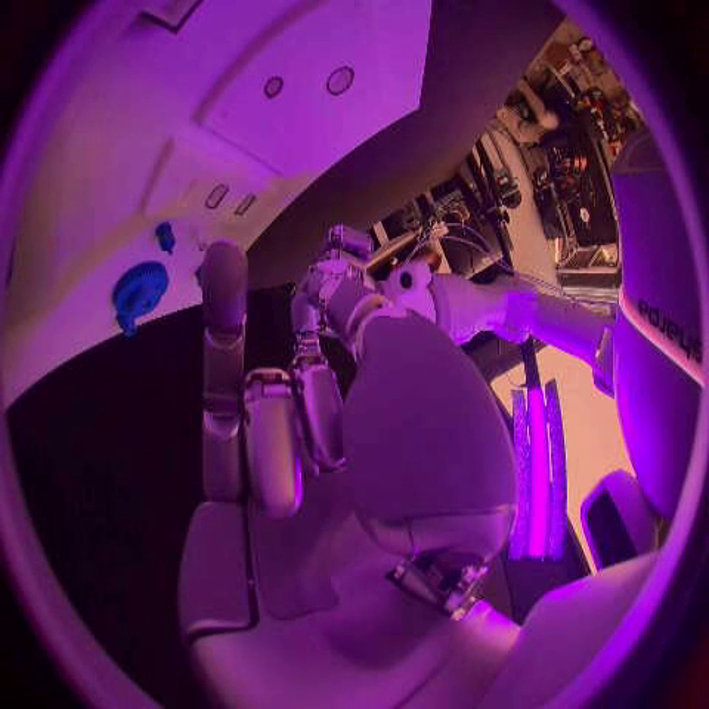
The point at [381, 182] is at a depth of 0.318 m.
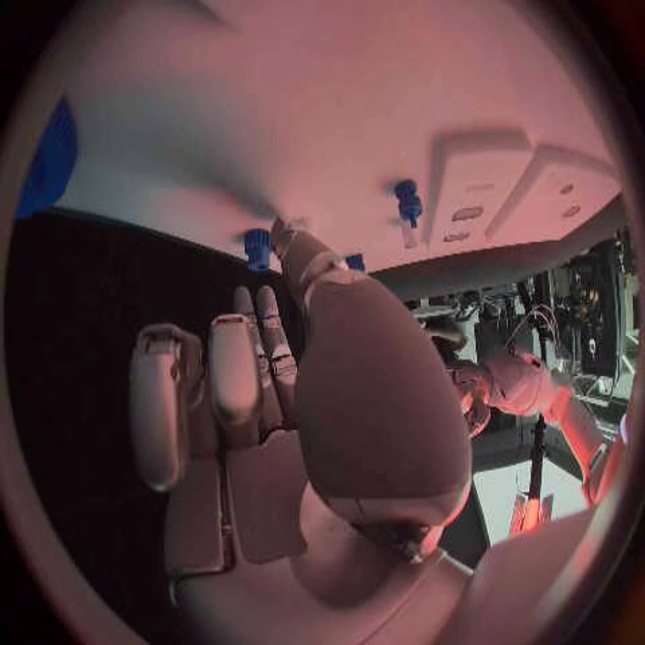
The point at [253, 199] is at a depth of 0.092 m.
